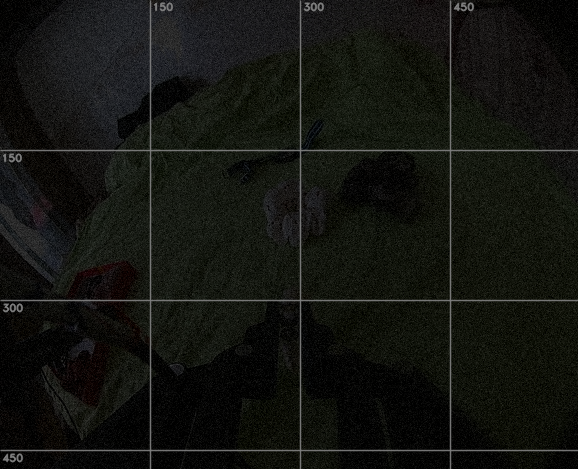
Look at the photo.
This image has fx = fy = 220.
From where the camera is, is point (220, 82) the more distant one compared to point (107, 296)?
Yes.
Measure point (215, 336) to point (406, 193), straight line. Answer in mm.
It comes to 244 mm.
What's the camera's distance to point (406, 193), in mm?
Its depth is about 194 mm.
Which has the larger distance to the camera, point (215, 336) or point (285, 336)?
Point (215, 336), it's more distant.
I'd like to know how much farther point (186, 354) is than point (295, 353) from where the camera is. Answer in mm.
I'd say 89 mm.
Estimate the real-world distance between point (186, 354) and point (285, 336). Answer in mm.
It comes to 158 mm.
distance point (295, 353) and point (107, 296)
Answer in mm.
The distance is about 350 mm.
